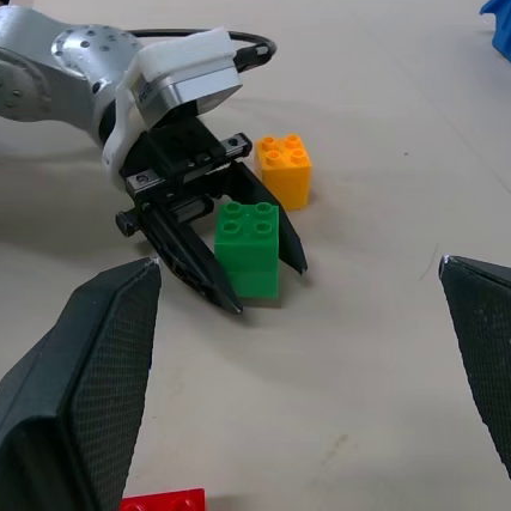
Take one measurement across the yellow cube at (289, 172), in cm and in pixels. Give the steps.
Physical size ≈ 3.0 cm
Edges: (256, 172), (311, 172)
Size in the image = 311 - 256 = 55 px
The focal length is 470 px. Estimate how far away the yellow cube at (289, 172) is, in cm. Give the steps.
Depth = focal length × physical size / size in the image = 470 × 3.0 / 55 = 25.6 cm
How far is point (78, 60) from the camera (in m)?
0.231
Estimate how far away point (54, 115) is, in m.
0.249
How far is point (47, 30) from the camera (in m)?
0.239
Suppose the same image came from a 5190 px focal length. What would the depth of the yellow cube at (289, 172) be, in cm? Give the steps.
Depth = focal length × physical size / size in the image = 5190 × 3.0 / 55 = 283.1 cm
